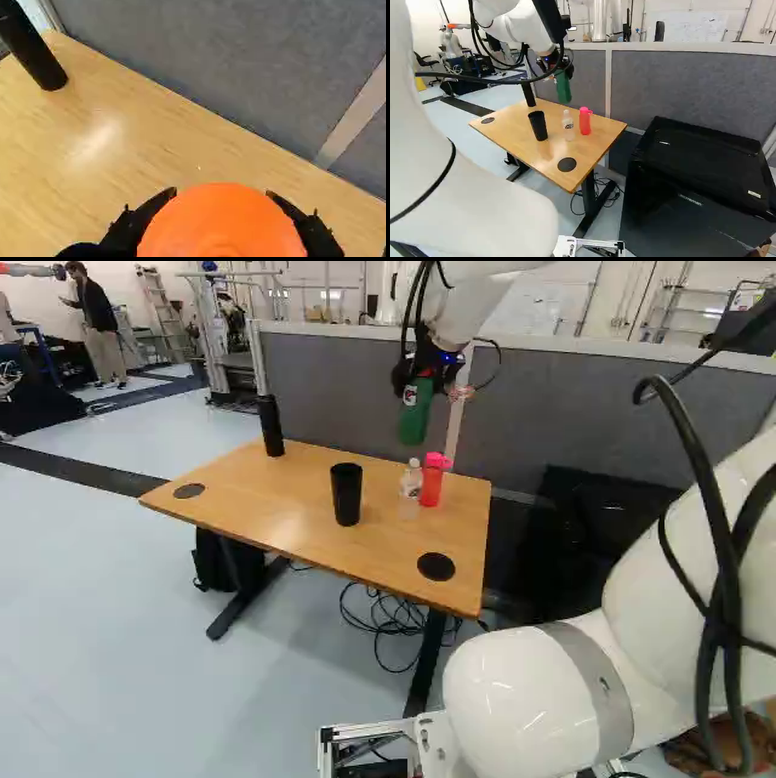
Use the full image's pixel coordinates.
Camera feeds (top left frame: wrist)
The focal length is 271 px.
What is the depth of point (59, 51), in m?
0.78
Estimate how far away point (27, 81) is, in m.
0.72
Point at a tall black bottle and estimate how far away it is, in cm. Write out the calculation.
Position in the image: (17, 37)
Opposite edges: (8, 46), (33, 23)
Apparent span = √((33 - 8)² + (46 - 23)²) = 34 px
Actual span ≈ 7.2 cm
Depth = focal length · actual span / apparent span = 271 · 7.2 / 34 = 57.4 cm
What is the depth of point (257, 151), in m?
0.64
